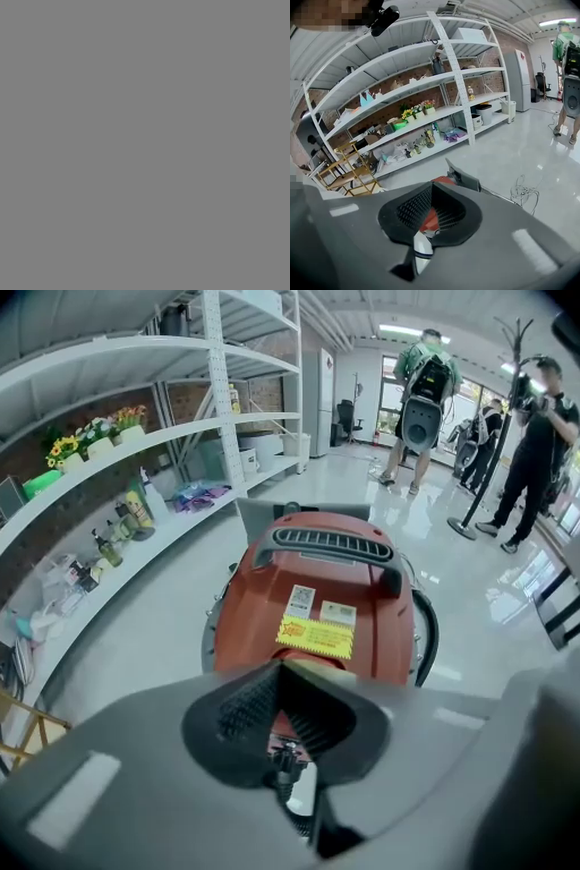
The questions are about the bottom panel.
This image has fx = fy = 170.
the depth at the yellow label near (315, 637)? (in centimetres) Roughly 13.5 centimetres.
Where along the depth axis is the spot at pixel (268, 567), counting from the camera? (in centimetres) Around 16.1 centimetres.
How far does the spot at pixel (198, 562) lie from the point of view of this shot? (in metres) It's roughly 0.798 metres from the lens.
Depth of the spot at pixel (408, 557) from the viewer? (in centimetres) 81.6 centimetres.
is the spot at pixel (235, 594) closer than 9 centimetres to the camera No.
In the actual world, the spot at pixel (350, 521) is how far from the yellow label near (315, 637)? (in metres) I get 0.150 metres.
